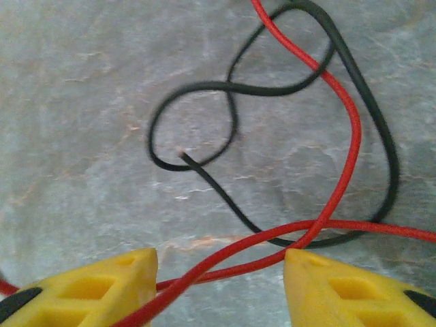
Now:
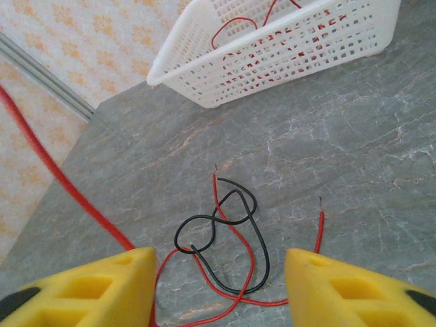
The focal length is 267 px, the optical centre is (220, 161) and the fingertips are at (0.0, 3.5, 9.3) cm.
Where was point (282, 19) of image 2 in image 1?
out of view
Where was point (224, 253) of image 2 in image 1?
[264, 142]
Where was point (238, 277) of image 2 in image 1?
[296, 196]
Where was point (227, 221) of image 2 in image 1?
[265, 84]
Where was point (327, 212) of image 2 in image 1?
out of view
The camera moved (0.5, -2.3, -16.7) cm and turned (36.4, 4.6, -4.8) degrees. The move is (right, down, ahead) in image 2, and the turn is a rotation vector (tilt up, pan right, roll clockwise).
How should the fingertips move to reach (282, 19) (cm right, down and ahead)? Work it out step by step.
Same point in image 1: out of view, so can't triangulate
Depth ~ 26.8 cm
Right of the camera = (x - centre x) * depth / focal length = (282 - 220) * 26.8 / 267 = 6.2 cm
Down from the camera = (y - centre y) * depth / focal length = (19 - 161) * 26.8 / 267 = -14.3 cm
From the fingertips = (right, down, depth) - fingertips = (6.2, -14.3, 26.8) - (0.0, 3.5, 9.3) = (6.2, -17.8, 17.5) cm
Between the fingers? no
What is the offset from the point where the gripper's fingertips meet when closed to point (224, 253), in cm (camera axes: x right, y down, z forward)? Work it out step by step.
Same point in image 1: (264, 142)
Lens distortion: small
Without the rotation = (264, 142) rotated by (-36.4, -4.6, 4.8) degrees = (241, 333)
Shift in y = 333 - 253 = 80 px
Pixels from centre = 333 - 161 = 172 px
Depth = (focal length * move down - pixels from centre * move ahead) / shift = (267 * (-2.3) - 172 * (-16.7)) / 80 = (-614.1 - (-2872.4)) / 80 = 2258.3 / 80 = 28.2 cm
Right of the camera = (x - centre x) * depth / focal length = (224 - 220) * 28.2 / 267 = 0.4 cm
Down from the camera = (y - centre y) * depth / focal length = (253 - 161) * 28.2 / 267 = 9.7 cm
From the fingertips = (right, down, depth) - fingertips = (0.4, 9.7, 28.2) - (0.0, 3.5, 9.3) = (0.4, 6.2, 18.9) cm
Between the fingers? no
